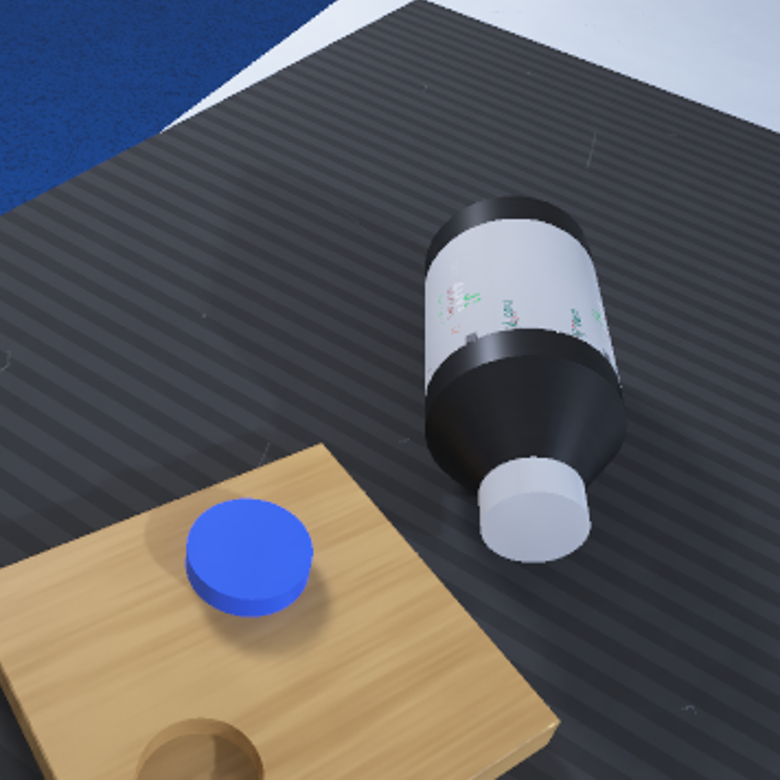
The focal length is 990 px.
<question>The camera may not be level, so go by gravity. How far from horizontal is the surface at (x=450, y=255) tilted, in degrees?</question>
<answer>~59°</answer>
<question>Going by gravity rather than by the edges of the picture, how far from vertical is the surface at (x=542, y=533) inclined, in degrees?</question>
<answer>~0°</answer>
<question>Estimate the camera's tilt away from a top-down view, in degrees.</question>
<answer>~49°</answer>
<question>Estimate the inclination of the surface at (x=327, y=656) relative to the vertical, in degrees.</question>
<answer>~90°</answer>
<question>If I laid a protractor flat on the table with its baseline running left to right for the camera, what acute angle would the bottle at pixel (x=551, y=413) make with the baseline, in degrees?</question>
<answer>~88°</answer>
